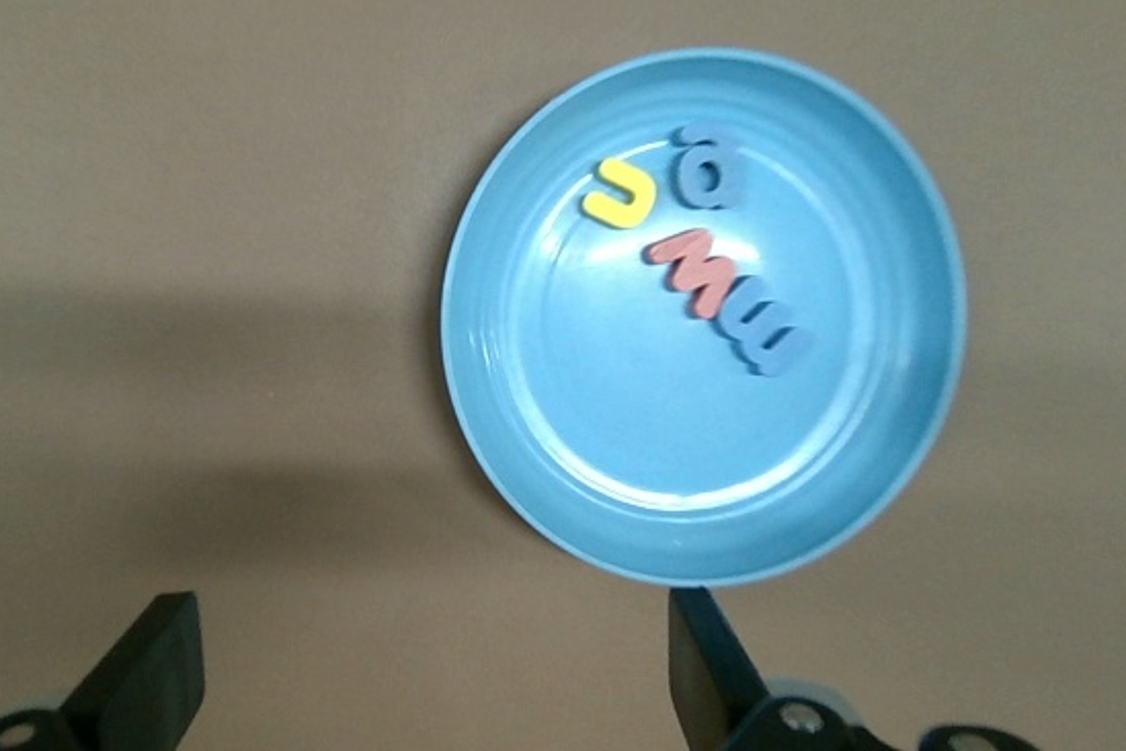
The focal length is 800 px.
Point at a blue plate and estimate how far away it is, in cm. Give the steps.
Pixel: (700, 364)
Edges: (441, 317), (964, 317)
Apparent span = 964 - 441 = 523 px
Real span: about 19.7 cm
Depth = focal length * real span / apparent span = 800 * 19.7 / 523 = 30.1 cm
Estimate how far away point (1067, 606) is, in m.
0.336
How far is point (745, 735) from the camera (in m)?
0.101
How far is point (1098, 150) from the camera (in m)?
0.327
